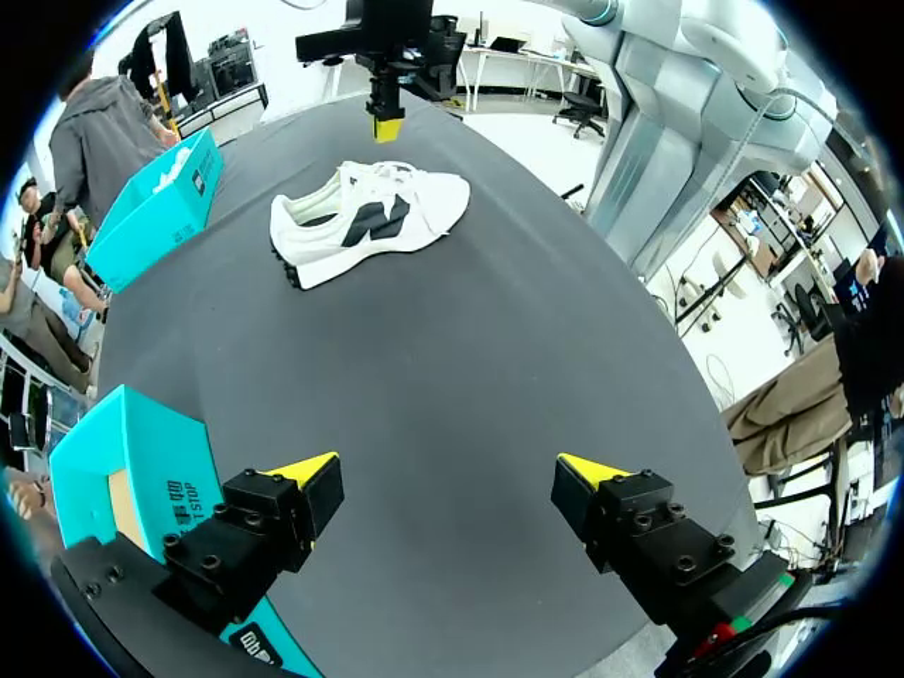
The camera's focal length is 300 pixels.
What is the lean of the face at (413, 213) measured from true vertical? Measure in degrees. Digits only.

36

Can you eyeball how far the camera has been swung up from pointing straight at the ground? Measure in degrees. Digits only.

28

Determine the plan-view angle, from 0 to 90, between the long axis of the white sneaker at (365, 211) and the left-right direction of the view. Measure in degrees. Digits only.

26

